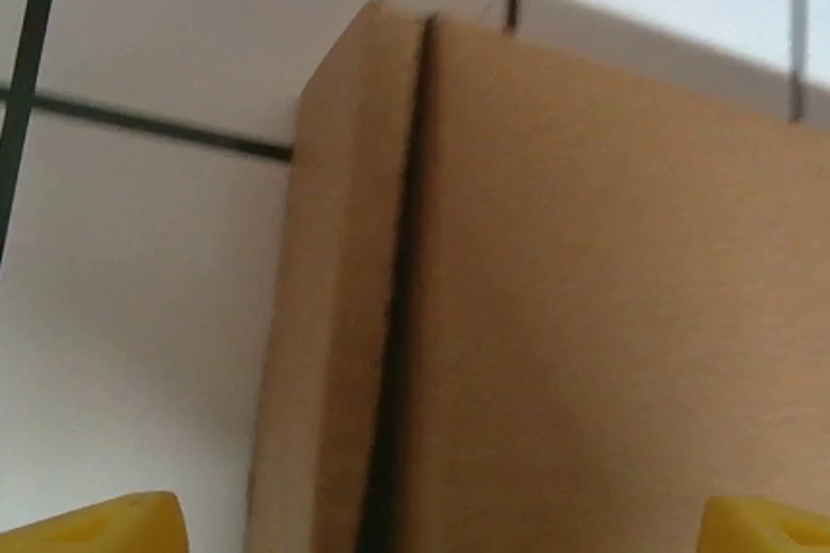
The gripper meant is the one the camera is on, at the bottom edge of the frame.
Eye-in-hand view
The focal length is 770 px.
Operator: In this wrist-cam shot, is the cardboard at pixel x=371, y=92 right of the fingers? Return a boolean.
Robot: False
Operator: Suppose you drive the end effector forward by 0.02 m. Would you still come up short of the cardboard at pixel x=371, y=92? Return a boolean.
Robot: True
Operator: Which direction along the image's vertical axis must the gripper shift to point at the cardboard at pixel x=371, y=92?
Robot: up
